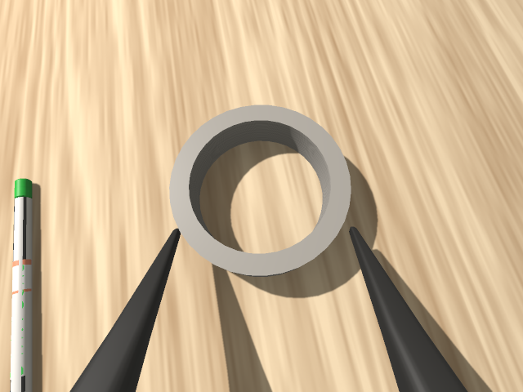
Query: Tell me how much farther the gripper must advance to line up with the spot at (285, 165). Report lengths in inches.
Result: around 1.9 in
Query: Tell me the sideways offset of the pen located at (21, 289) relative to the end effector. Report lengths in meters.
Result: 0.132 m left
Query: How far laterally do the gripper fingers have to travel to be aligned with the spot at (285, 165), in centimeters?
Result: 1.4 cm right
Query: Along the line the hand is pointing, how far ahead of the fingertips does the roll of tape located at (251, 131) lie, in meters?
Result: around 0.057 m
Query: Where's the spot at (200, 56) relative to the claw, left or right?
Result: left
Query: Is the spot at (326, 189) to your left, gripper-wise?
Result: nope
